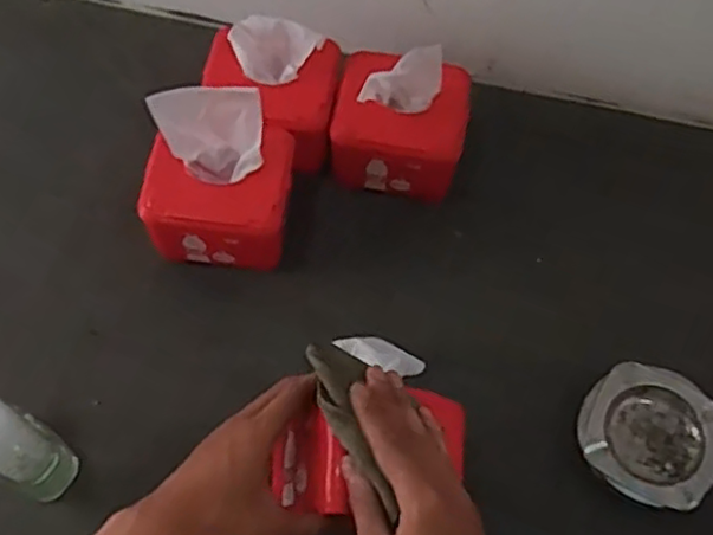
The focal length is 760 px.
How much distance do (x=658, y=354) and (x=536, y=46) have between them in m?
0.350

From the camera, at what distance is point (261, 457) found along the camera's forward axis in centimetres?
51.8

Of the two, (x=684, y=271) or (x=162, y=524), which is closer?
(x=162, y=524)

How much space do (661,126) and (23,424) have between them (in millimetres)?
710

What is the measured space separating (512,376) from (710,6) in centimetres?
44.9

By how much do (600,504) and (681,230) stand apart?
31.4cm

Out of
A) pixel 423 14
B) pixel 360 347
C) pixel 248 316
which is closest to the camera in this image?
pixel 360 347

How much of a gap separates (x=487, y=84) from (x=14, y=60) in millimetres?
530

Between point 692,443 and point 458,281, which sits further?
point 458,281

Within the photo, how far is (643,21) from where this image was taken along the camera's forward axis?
0.812 meters

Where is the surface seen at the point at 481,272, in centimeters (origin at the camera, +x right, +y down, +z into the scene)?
(12.9, 0.5, 77.7)

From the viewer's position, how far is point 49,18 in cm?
85.7

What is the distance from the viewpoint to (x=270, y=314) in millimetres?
727

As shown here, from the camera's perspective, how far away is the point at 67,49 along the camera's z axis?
858 millimetres

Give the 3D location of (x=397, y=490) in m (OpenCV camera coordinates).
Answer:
(0.026, 0.139, 0.471)

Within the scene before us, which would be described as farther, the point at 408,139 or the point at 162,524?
the point at 408,139

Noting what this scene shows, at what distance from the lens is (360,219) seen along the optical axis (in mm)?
780

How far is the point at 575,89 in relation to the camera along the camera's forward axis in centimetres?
85.7

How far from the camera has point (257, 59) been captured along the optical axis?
0.739 meters

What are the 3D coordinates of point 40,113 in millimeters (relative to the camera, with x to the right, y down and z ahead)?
(-349, -171, 836)

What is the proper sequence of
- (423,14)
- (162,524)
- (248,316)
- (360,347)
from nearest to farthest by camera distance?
1. (162,524)
2. (360,347)
3. (248,316)
4. (423,14)

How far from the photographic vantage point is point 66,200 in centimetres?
80.9

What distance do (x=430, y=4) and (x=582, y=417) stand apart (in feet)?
1.448
